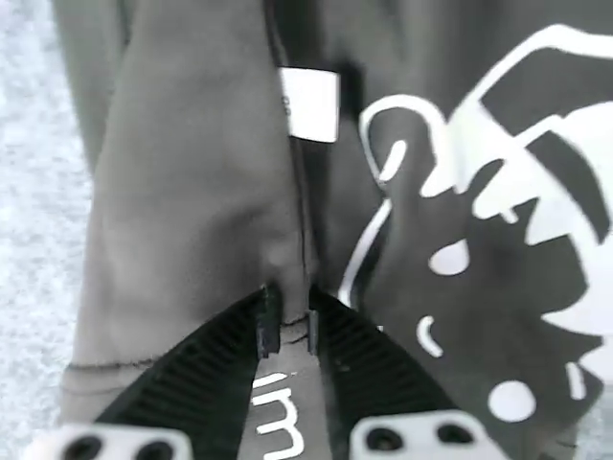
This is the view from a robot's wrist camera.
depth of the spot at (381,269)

Maybe 0.123 m.

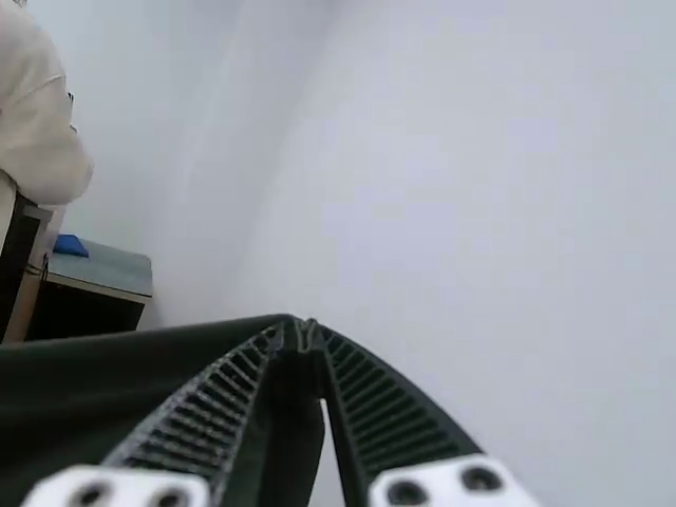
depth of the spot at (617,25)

Maybe 0.524 m.

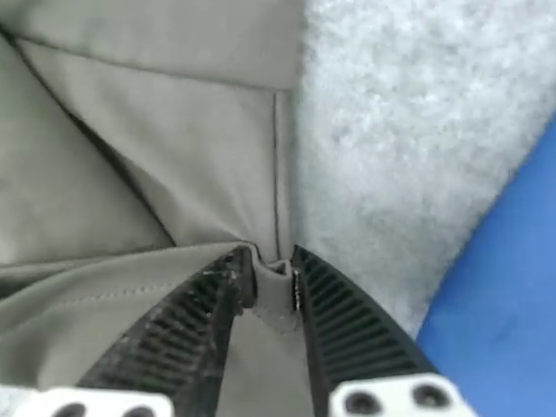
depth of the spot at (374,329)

Maybe 0.096 m.

